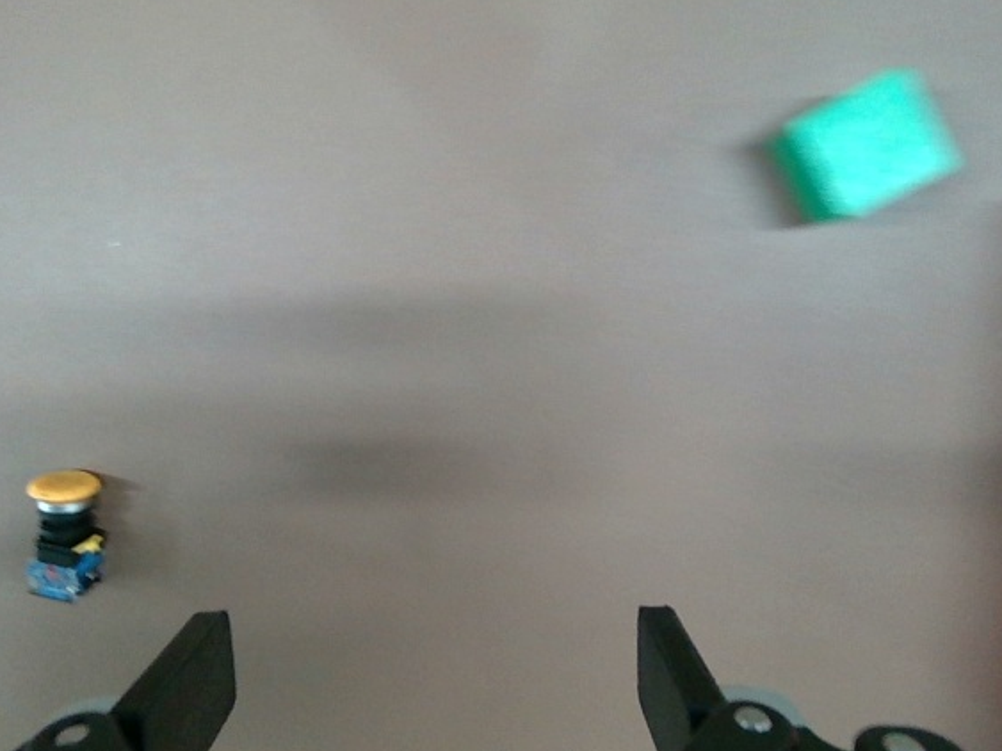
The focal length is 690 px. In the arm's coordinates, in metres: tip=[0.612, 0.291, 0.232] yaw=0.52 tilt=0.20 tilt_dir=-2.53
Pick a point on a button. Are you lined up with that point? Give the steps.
Button: at (64, 534)
Spot straight below the gripper: (538, 417)
Offset right in the picture ≈ -0.292 m
Offset up in the picture ≈ -0.077 m
Picture right, in the arm's axes = (cos(yaw), sin(yaw)) = (cos(0.52), sin(0.52)) = (0.868, 0.497)
Picture up, in the arm's axes = (-sin(yaw), cos(yaw)) = (-0.497, 0.868)
Move = offset right × picture right + offset up × picture up = -0.292 × (0.868, 0.497) + (-0.077) × (-0.497, 0.868) = (-0.215, -0.212) m
Goal = tip + move = (0.612, 0.291) + (-0.215, -0.212) = (0.397, 0.079) m
Length of the move = √((-0.215)² + (-0.212)²) = 0.302 m
Lined up (within 0.02 m)? 0.302 ≥ 0.02, so no
